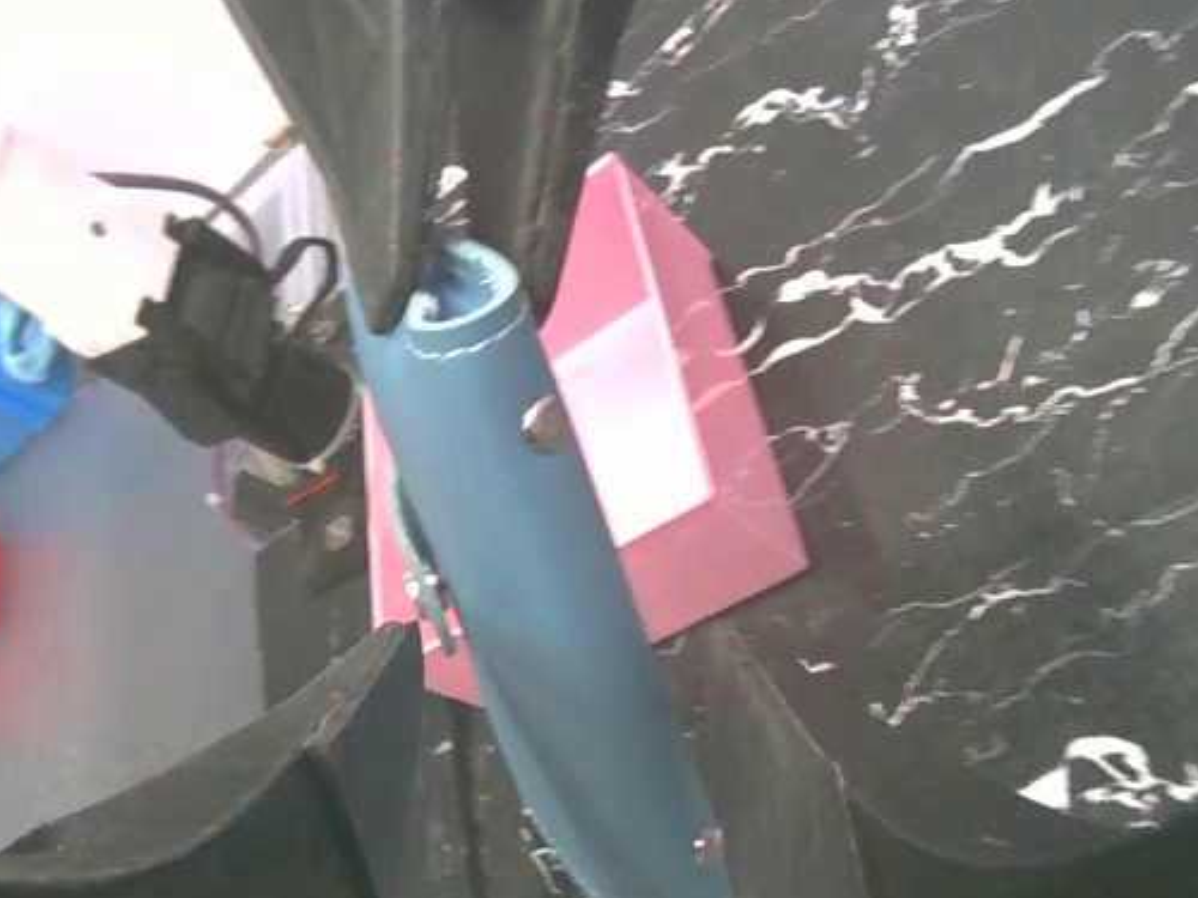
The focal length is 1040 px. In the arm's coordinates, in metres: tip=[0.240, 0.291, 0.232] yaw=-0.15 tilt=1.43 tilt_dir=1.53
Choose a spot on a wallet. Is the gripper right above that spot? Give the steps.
Wallet: at (540, 568)
Where the gripper would land: (981, 858)
Offset right in the picture ≈ 0.017 m (measured parallel to the ground, though from here the point appears left of the landing spot)
Offset up in the picture ≈ -0.003 m
Picture right, in the arm's axes = (cos(yaw), sin(yaw)) = (cos(-0.15), sin(-0.15)) = (0.989, -0.149)
Picture up, in the arm's axes = (-sin(yaw), cos(yaw)) = (0.149, 0.989)
Move = offset right × picture right + offset up × picture up = 0.017 × (0.989, -0.149) + (-0.003) × (0.149, 0.989) = (0.016, -0.005) m
Goal = tip + move = (0.240, 0.291) + (0.016, -0.005) = (0.256, 0.286) m
Distance to move = √(0.016² + (-0.005)²) = 0.017 m
Lined up (within 0.02 m)? 0.017 < 0.02, so yes
